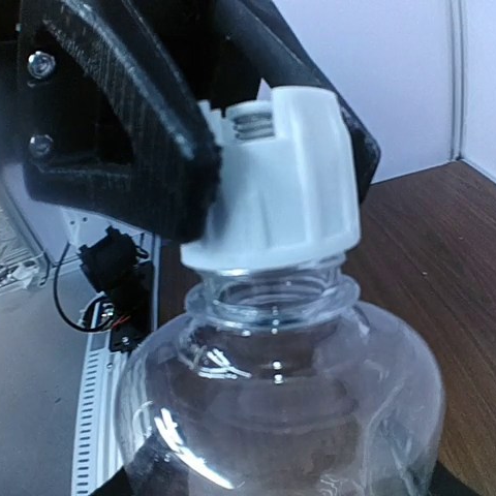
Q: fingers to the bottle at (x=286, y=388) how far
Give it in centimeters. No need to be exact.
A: Approximately 4 cm.
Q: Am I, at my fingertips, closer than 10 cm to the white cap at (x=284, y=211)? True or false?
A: True.
